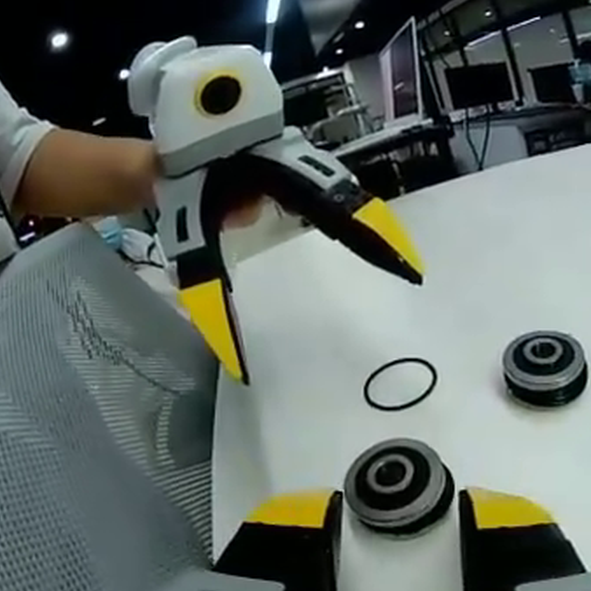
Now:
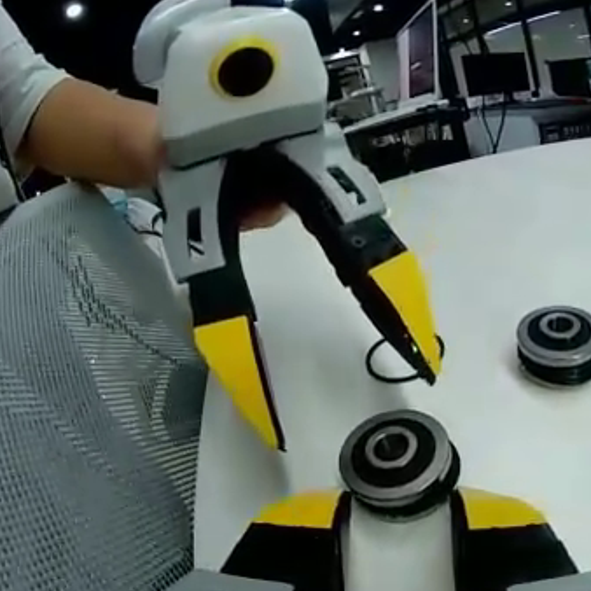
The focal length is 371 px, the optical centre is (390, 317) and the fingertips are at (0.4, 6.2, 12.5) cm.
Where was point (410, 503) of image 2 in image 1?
[410, 523]
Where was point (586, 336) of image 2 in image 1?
[569, 359]
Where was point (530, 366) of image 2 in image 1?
[517, 390]
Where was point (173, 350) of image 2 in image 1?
[174, 382]
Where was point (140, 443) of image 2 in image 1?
[148, 472]
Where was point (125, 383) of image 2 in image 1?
[128, 413]
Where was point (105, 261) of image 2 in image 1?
[104, 295]
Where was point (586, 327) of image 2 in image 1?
[569, 351]
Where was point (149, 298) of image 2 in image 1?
[148, 330]
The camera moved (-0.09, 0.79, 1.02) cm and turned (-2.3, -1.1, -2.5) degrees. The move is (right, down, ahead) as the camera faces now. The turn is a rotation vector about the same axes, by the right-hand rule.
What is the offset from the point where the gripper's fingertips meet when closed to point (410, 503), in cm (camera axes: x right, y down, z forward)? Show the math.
In image 1: (410, 523)
Lens distortion: too large to triangulate
Estimated depth ≈ 11.4 cm
Right of the camera ≈ 0.7 cm
Down from the camera ≈ 6.3 cm
Offset = (right, down, depth) − fingertips = (0.7, 6.3, 11.4) − (0.4, 6.2, 12.5) = (0.3, 0.1, -1.1) cm
Between the fingers? yes
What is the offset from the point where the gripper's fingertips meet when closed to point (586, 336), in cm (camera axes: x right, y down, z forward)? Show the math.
In image 1: (569, 359)
Lens distortion: too large to triangulate
Estimated depth ≈ 15.2 cm
Right of the camera ≈ 8.9 cm
Down from the camera ≈ 0.9 cm
Offset = (right, down, depth) − fingertips = (8.9, 0.9, 15.2) − (0.4, 6.2, 12.5) = (8.5, -5.3, 2.7) cm
Between the fingers? no
